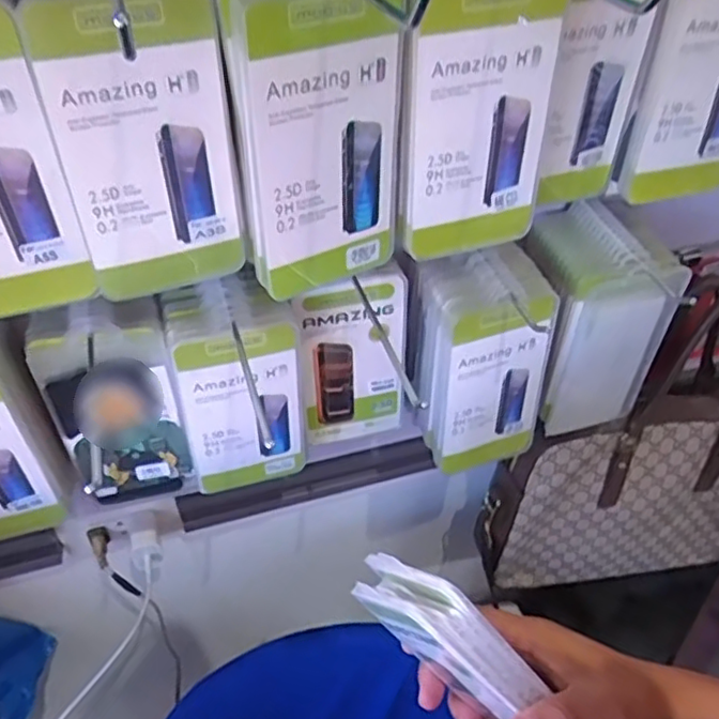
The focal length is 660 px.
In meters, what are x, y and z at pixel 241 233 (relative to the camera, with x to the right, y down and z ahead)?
(-0.073, -0.077, 0.405)

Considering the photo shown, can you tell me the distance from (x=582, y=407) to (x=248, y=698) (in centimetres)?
44.0

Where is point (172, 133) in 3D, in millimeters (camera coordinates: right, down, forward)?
(-99, -120, 350)

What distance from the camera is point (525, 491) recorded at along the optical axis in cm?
71.6

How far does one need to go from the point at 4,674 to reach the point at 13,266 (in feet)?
1.858

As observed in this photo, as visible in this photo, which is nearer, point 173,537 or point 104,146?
point 104,146

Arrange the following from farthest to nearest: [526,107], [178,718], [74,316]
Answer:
[178,718], [74,316], [526,107]

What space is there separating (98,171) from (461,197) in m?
0.215

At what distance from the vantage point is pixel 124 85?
12.75 inches

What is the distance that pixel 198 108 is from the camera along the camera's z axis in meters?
0.348

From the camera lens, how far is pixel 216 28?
0.326 meters

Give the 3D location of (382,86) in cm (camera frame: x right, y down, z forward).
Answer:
(1.2, -14.7, 35.4)

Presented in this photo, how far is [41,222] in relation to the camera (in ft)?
1.184

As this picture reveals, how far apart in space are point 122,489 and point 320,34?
37.9 cm

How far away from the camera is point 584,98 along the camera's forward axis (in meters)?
0.449

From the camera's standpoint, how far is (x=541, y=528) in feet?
2.534

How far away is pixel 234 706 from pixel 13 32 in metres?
0.613

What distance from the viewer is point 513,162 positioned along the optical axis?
415 mm

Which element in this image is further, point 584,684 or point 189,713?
point 189,713

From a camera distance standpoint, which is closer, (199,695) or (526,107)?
(526,107)

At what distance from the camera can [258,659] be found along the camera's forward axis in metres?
0.667

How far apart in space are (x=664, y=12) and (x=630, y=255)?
0.171 metres

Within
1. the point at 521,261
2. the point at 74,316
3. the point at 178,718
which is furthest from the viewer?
the point at 178,718
